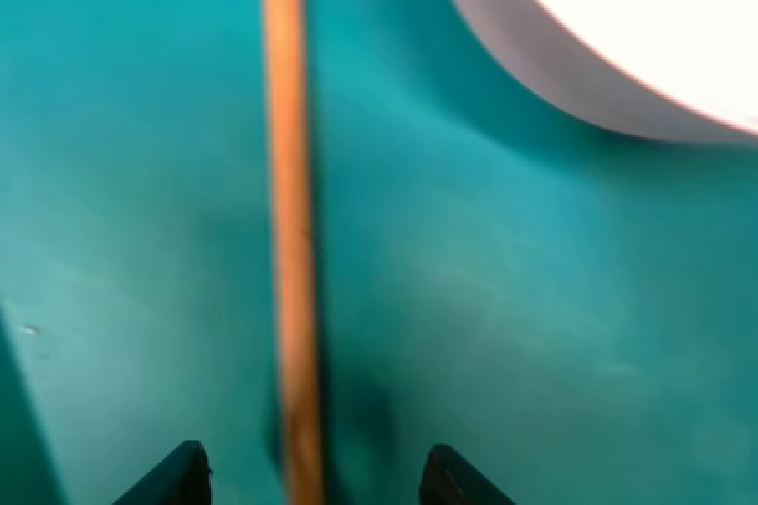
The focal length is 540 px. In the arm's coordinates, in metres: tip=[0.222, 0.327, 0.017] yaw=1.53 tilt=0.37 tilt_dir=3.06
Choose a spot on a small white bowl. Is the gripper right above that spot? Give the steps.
Small white bowl: pixel (676, 57)
Where the gripper would land: (311, 427)
Offset right in the image: about 0.073 m
Offset up in the image: about 0.077 m
Image right, in the arm's axes = (cos(yaw), sin(yaw)) = (cos(1.53), sin(1.53)) = (0.041, 0.999)
Image up, in the arm's axes = (-sin(yaw), cos(yaw)) = (-0.999, 0.041)
Move = offset right * image right + offset up * image up = 0.073 * (0.041, 0.999) + 0.077 * (-0.999, 0.041) = (-0.074, 0.076) m
Target = tip + move = (0.222, 0.327) + (-0.074, 0.076) = (0.148, 0.403) m
Length of the move = sqrt((-0.074)^2 + 0.076^2) = 0.106 m
Lined up (within 0.02 m)? 0.106 >= 0.02, so no
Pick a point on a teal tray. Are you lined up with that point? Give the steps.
Teal tray: pixel (588, 293)
Where the gripper would land: (311, 427)
Offset right in the image: about 0.060 m
Offset up in the image: about 0.029 m
Image right, in the arm's axes = (cos(yaw), sin(yaw)) = (cos(1.53), sin(1.53)) = (0.041, 0.999)
Image up, in the arm's axes = (-sin(yaw), cos(yaw)) = (-0.999, 0.041)
Move = offset right * image right + offset up * image up = 0.060 * (0.041, 0.999) + 0.029 * (-0.999, 0.041) = (-0.027, 0.061) m
Target = tip + move = (0.222, 0.327) + (-0.027, 0.061) = (0.195, 0.388) m
Length of the move = sqrt((-0.027)^2 + 0.061^2) = 0.067 m
Lined up (within 0.02 m)? 0.067 >= 0.02, so no
